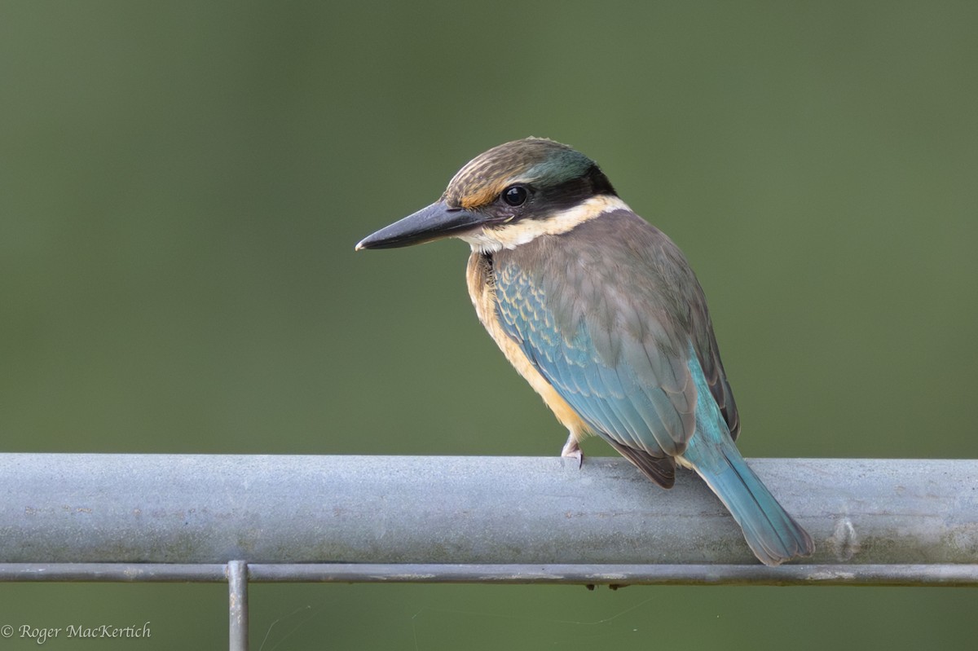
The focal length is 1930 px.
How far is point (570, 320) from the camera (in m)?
0.62
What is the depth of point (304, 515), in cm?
45.5
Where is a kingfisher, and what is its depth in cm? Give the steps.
Position in the image: (598, 322)
Endpoints: (469, 161), (794, 556)
Size in the image = √((794 - 469)² + (556 - 161)²) = 512 px
True size ≈ 16.6 cm
Distance = focal length · true size / size in the image = 1930 · 16.6 / 512 = 62.6 cm
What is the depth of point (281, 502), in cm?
45.5
